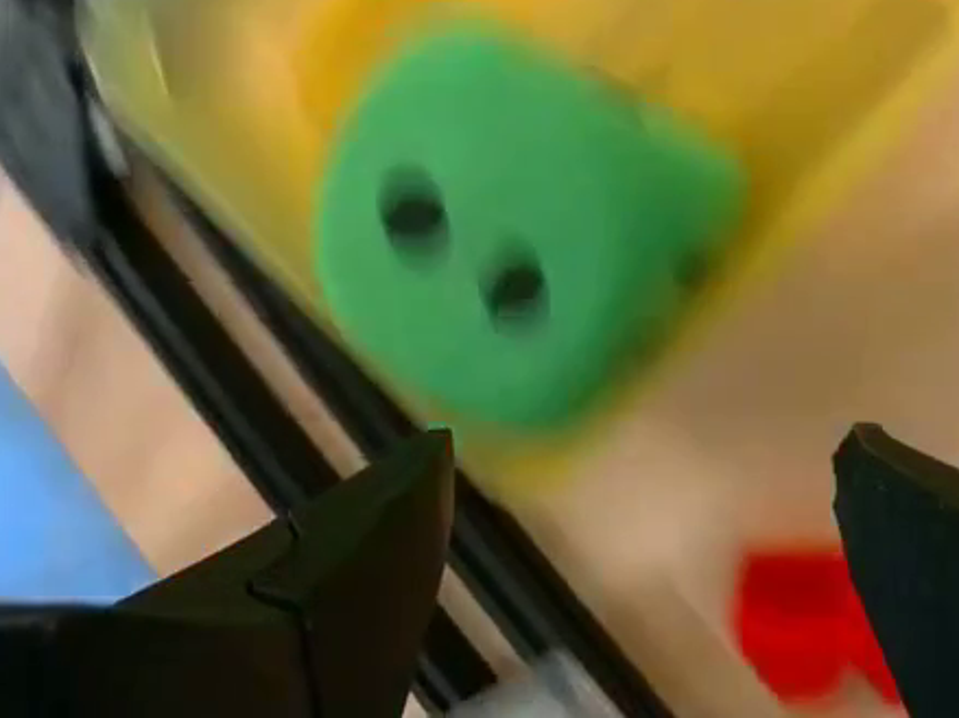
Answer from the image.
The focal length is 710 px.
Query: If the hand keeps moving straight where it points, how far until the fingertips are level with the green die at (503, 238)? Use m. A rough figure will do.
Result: 0.06 m.
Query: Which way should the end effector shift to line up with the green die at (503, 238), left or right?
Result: Left.
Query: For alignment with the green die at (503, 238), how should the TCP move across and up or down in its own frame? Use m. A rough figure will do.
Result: Left by 0.03 m, up by 0.02 m.
